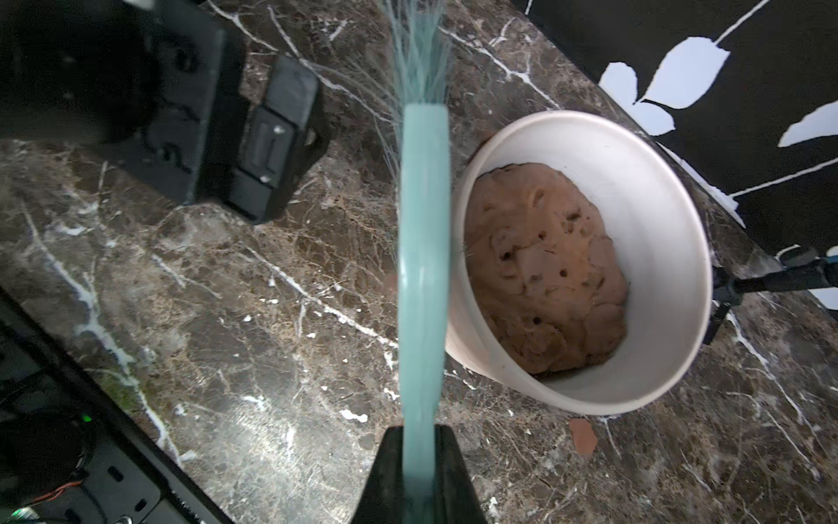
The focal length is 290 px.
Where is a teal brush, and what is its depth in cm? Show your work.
Pixel: (429, 271)
Edges: (398, 261), (449, 259)
Span in pixels = sqrt((449 - 398)^2 + (261 - 259)^2) = 51 px
Real span: about 1.1 cm
Depth = focal length * real span / span in pixels = 290 * 1.1 / 51 = 6.3 cm
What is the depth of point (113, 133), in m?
0.103
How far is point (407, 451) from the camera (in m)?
0.072
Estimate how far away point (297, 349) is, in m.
0.320
